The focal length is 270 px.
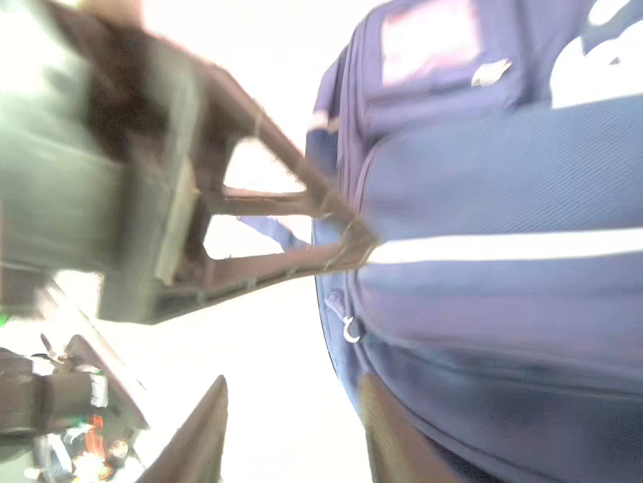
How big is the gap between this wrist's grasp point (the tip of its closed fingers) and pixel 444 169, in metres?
0.151

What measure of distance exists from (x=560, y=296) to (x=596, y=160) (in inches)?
2.74

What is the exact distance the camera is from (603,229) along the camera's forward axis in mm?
142

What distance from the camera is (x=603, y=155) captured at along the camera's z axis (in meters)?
0.152

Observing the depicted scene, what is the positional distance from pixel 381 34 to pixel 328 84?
0.067 m

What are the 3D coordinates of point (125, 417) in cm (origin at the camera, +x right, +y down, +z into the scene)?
(-23.6, 19.6, 30.5)

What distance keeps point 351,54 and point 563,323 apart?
0.268 m

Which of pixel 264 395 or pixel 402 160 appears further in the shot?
pixel 264 395

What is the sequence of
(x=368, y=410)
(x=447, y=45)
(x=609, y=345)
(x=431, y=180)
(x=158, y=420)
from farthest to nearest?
(x=158, y=420) → (x=447, y=45) → (x=431, y=180) → (x=609, y=345) → (x=368, y=410)

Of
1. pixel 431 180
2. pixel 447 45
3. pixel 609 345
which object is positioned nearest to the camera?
pixel 609 345

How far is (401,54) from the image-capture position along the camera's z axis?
9.65 inches

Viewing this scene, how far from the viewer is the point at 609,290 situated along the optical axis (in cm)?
13.5

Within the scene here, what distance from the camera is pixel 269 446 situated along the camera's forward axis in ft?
0.842

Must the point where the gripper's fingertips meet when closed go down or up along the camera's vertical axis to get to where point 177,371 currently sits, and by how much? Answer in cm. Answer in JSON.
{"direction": "down", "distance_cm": 9.7}

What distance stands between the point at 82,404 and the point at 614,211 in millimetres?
482

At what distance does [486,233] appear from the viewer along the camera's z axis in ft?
0.518

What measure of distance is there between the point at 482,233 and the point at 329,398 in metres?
0.185

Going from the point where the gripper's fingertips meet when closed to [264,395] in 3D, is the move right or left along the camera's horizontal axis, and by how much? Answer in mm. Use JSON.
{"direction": "left", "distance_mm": 48}

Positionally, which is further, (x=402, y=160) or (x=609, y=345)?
(x=402, y=160)

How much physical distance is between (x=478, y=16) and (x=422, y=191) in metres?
0.163

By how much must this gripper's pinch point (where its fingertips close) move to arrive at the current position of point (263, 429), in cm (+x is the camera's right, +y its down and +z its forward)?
(-4.8, 12.2, 16.7)

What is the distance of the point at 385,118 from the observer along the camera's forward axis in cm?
23.1

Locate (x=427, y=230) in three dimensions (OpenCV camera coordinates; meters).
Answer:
(0.063, -0.006, 0.170)

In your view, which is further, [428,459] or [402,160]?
[402,160]

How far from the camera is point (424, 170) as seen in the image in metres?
0.184

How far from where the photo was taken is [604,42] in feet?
0.590

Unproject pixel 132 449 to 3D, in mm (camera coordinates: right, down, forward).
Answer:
(-221, 225, 297)
